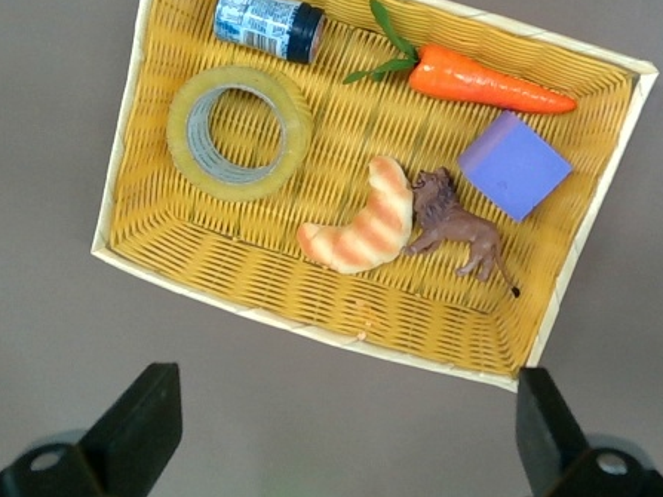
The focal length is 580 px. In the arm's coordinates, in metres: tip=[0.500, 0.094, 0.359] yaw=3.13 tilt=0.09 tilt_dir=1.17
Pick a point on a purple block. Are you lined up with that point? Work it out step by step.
Purple block: pixel (513, 163)
Where the gripper would land: (389, 161)
Offset right in the picture ≈ 0.098 m
Offset up in the picture ≈ 0.005 m
Picture right, in the arm's axes = (cos(yaw), sin(yaw)) = (cos(3.13), sin(3.13)) = (-1.000, 0.012)
Picture up, in the arm's axes = (-sin(yaw), cos(yaw)) = (-0.012, -1.000)
Move = offset right * picture right + offset up * picture up = 0.098 * (-1.000, 0.012) + 0.005 * (-0.012, -1.000) = (-0.098, -0.004) m
Goal = tip + move = (0.500, 0.094) + (-0.098, -0.004) = (0.402, 0.090) m
Distance to move = sqrt((-0.098)^2 + (-0.004)^2) = 0.098 m
Lined up (within 0.02 m)? 0.098 >= 0.02, so no
